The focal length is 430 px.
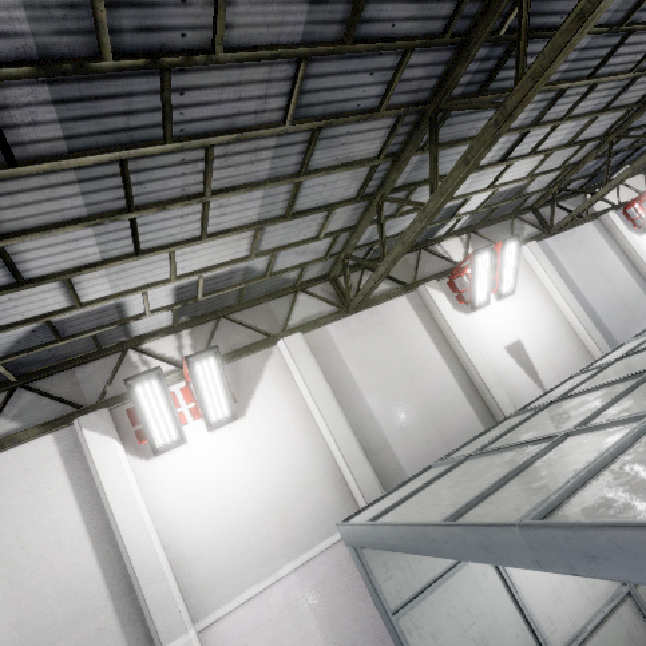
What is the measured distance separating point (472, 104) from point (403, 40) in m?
1.29

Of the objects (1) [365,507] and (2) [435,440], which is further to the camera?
(2) [435,440]

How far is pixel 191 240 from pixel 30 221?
6.89 feet

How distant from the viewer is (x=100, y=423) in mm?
7324

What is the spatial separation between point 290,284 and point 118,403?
4336mm

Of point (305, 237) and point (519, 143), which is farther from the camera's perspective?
point (519, 143)

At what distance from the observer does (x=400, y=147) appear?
6.95 metres

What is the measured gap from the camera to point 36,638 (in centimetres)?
608

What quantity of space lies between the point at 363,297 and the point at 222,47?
19.6ft

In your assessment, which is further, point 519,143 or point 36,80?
point 519,143

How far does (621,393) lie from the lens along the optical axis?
5.15 m

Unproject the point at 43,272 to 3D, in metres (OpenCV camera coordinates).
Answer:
(-3.55, -0.63, 5.45)

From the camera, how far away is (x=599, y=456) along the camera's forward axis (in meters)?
3.40

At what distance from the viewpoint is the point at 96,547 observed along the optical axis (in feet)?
22.1

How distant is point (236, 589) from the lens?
23.1 feet

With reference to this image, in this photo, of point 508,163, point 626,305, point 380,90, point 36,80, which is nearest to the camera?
point 36,80

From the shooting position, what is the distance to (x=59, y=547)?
6612 millimetres

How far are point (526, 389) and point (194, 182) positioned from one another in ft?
29.9

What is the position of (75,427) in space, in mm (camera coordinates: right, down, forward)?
(-4250, 1806, 7253)

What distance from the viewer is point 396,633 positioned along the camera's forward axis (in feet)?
18.7

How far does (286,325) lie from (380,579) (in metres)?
5.26

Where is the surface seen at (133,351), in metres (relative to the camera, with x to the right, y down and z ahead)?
(-3.69, 0.56, 8.27)

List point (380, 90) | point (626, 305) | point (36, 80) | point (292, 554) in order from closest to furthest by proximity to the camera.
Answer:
point (36, 80), point (380, 90), point (292, 554), point (626, 305)
